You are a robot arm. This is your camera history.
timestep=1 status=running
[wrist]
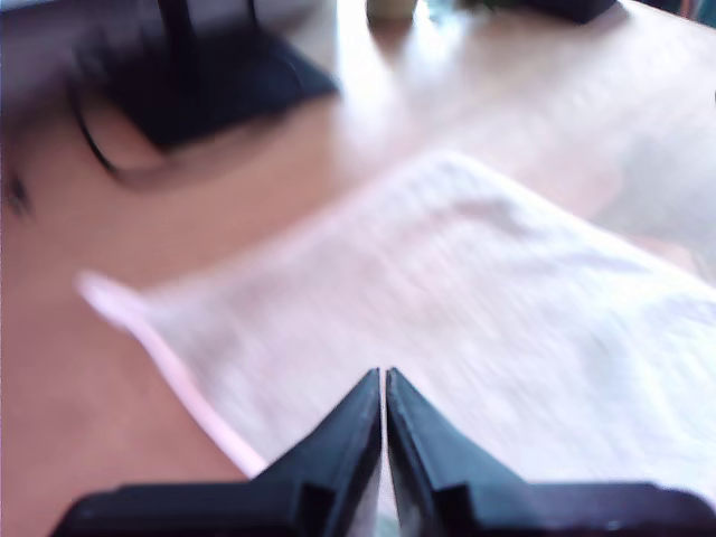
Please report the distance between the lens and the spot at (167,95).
around 0.460 m
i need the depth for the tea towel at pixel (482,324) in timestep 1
around 0.313 m
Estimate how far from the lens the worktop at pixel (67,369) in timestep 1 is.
around 0.281 m
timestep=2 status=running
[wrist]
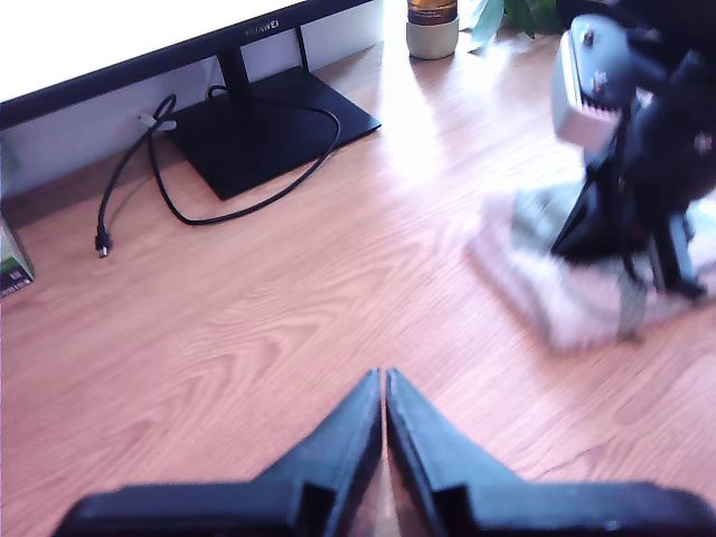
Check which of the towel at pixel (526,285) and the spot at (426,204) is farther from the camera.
the spot at (426,204)
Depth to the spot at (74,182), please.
around 0.499 m
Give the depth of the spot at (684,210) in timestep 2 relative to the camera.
around 0.291 m
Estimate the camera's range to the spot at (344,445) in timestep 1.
around 0.091 m
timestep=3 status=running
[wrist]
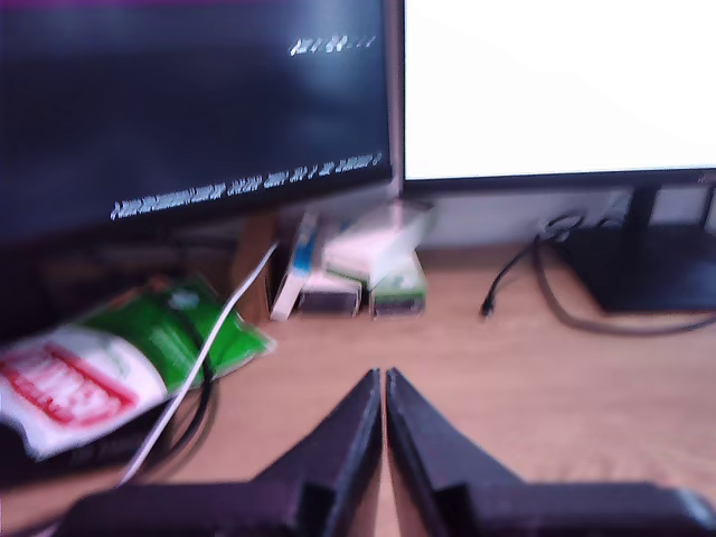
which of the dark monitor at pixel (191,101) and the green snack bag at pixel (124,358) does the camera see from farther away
the green snack bag
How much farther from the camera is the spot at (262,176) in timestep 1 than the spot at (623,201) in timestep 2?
0.105 m
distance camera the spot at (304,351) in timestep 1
around 0.296 m
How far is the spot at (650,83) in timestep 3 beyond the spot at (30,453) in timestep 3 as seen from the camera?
around 0.093 m
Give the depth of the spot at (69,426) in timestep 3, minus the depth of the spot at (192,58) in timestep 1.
-0.158 m
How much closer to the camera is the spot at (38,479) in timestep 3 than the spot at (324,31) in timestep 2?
0.298 m
